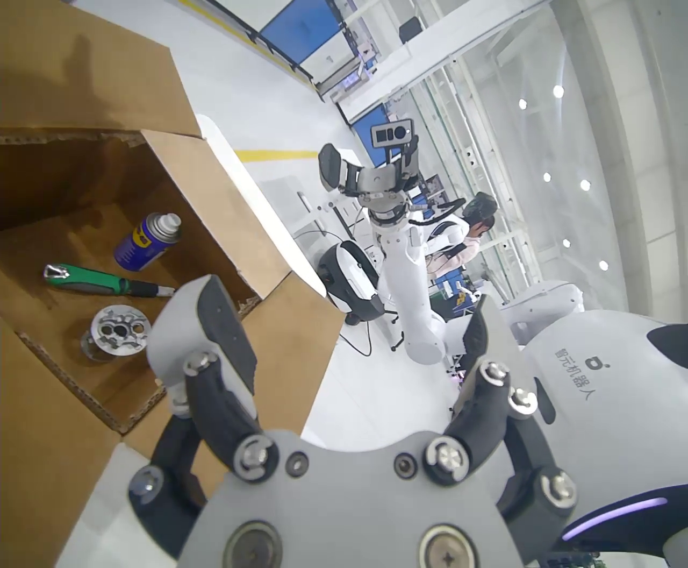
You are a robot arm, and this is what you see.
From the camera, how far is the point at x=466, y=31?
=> About 408.9 centimeters from the camera.
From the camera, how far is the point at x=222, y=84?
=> About 209.3 centimeters from the camera.
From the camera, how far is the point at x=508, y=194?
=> About 591.7 centimeters from the camera.
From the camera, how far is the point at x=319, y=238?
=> About 248.8 centimeters from the camera.
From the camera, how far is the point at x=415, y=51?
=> About 453.0 centimeters from the camera.
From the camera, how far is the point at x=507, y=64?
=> About 480.7 centimeters from the camera.
